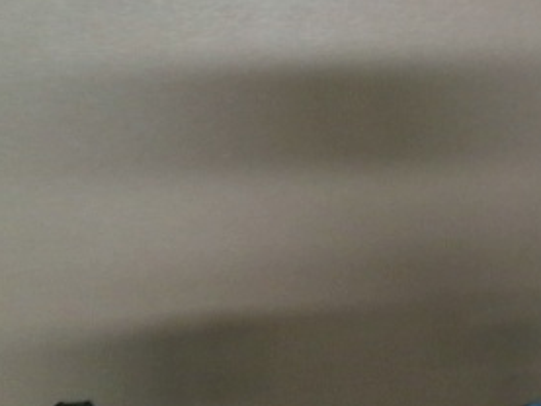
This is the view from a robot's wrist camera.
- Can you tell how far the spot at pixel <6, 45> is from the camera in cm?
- I'd estimate 21.0 cm.
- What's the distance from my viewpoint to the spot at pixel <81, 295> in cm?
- Somewhere near 22.6 cm.
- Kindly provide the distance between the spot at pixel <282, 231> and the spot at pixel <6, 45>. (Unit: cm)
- Roughly 9.0 cm.
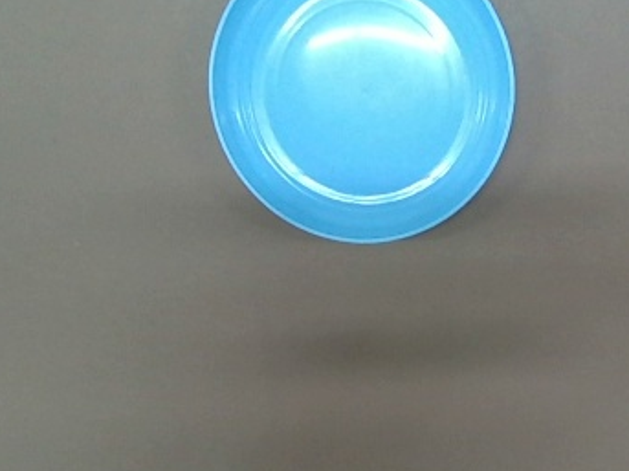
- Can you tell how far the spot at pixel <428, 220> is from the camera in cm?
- I'd estimate 48.5 cm.
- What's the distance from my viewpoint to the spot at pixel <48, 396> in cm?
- Somewhere near 57.9 cm.
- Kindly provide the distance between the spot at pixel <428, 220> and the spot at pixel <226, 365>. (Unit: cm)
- Roughly 19.3 cm.
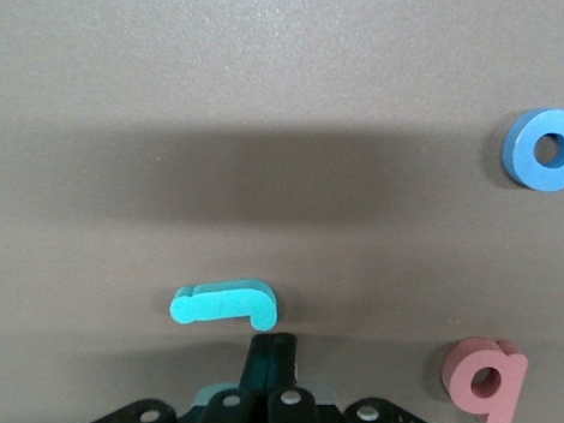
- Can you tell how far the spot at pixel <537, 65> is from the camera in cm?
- I'd estimate 13.5 cm.
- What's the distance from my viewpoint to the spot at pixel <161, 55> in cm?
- Somewhere near 13.5 cm.
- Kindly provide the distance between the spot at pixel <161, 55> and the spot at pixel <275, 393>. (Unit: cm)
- Roughly 9.9 cm.
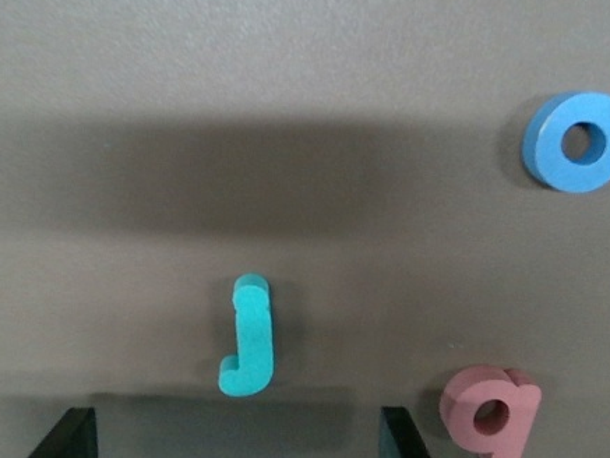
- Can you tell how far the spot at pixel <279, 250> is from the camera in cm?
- I'd estimate 14.5 cm.
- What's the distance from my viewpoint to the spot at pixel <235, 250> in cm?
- Somewhere near 14.4 cm.
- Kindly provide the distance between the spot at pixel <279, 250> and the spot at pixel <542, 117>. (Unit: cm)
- Roughly 7.4 cm.
